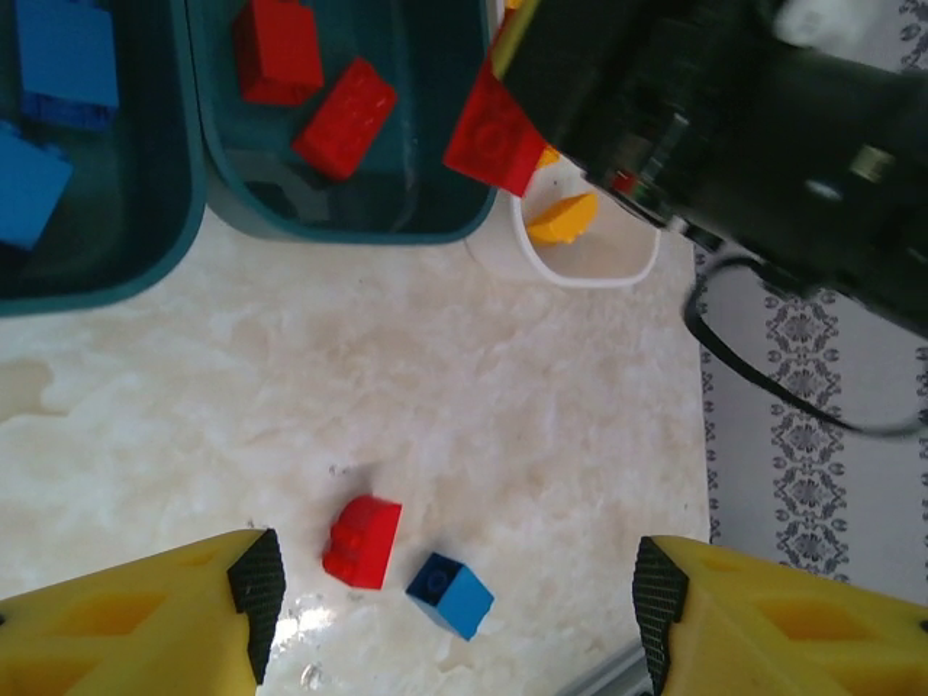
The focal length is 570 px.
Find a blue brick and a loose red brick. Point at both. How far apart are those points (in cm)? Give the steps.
Blue brick: pixel (450, 596), depth ≈ 34.0 cm
Loose red brick: pixel (363, 541), depth ≈ 30.5 cm
Offset across the image ≈ 6.4 cm
Depth offset = 34.0 − 30.5 = 3.5 cm
Straight-line distance = √(offset across the image² + depth offset²) = √(6.4² + 3.5²) = 7.3 cm
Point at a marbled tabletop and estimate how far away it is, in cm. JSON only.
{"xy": [508, 406], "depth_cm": 42.0}
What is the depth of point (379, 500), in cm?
32.2
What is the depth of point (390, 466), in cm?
35.2
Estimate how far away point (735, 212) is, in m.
0.162
